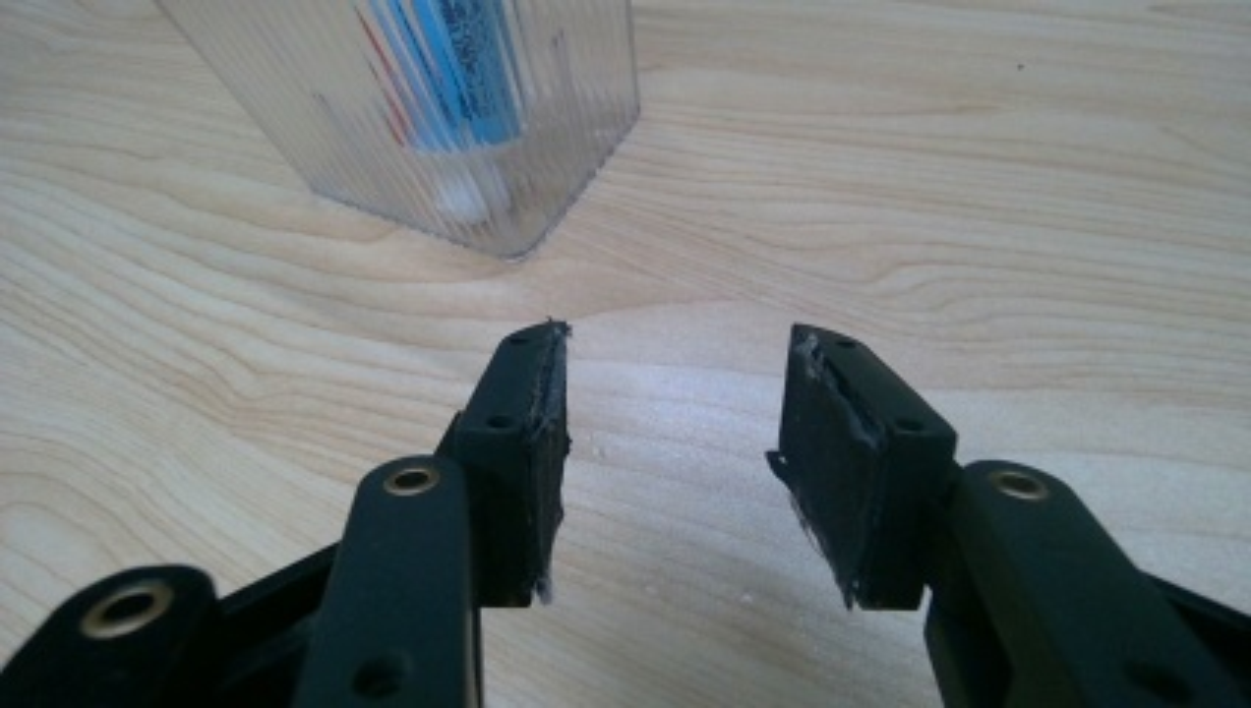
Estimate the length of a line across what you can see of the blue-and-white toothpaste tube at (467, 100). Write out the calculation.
Physical size ≈ 2.6 cm
Opposite edges: (407, 116), (510, 89)
Size in the image = √((510 - 407)² + (116 - 89)²) = 106 px
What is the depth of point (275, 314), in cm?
20.1
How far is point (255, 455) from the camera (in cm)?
17.3
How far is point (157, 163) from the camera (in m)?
0.258
